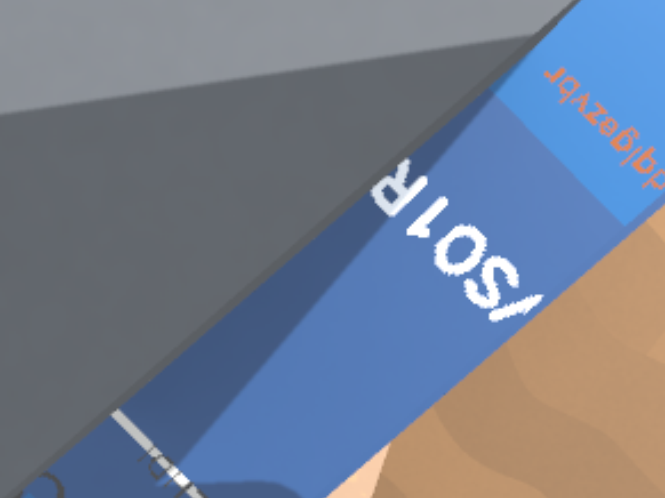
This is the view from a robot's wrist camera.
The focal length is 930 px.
> Camera distance of the spot at [663, 474]? Round it. Say it as you would aloud.
Ten centimetres.
> Guess how far the spot at [659, 140] is from the lens. Round it. Say it as you would aloud.
Eight centimetres.
> Using depth, how far is the spot at [586, 405] from the spot at [645, 229]? Round it. Say it as you would aloud.
Two centimetres.
> Camera distance of the spot at [586, 405]? Round it. Say it as you would aloud.
Eleven centimetres.
> Does the gap between the lens and the spot at [261, 300] exceed 20 centimetres? (yes/no)
No.
